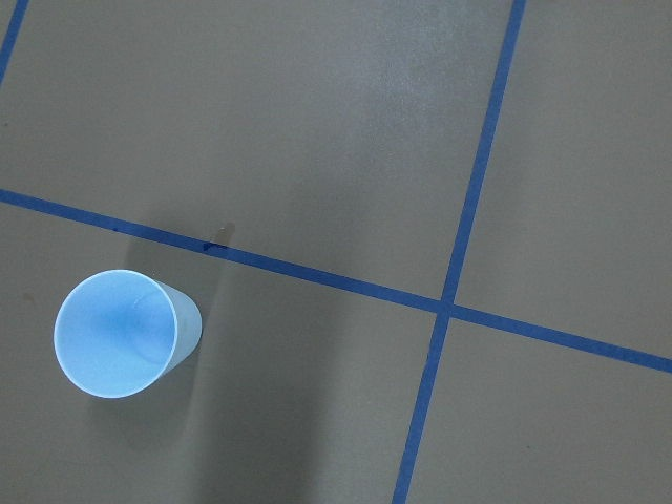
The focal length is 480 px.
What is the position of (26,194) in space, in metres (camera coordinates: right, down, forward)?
(-0.248, -0.044, 0.387)

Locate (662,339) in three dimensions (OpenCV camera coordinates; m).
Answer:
(0.242, 0.067, 0.358)

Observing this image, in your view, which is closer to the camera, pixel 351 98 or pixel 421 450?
pixel 421 450

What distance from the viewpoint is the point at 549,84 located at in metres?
0.377

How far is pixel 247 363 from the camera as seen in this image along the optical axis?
37.0cm

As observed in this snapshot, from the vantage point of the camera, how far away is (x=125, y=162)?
386mm

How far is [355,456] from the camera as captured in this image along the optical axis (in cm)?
36.1

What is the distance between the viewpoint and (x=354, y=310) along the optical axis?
1.213ft

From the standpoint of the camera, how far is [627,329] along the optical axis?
360mm

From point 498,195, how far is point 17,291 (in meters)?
0.384

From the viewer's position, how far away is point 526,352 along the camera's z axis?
1.188 feet

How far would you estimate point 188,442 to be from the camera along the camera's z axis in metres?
0.366

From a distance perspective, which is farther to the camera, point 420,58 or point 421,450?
point 420,58

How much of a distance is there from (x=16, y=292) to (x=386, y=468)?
12.54 inches

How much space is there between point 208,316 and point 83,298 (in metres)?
0.092

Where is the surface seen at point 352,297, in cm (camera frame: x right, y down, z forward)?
(1.2, 3.6, 37.0)

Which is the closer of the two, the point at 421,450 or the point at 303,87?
the point at 421,450

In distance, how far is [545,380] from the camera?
0.360 metres

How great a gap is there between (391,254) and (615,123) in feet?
0.659

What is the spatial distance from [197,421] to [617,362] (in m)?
0.318

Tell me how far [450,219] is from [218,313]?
7.58 inches
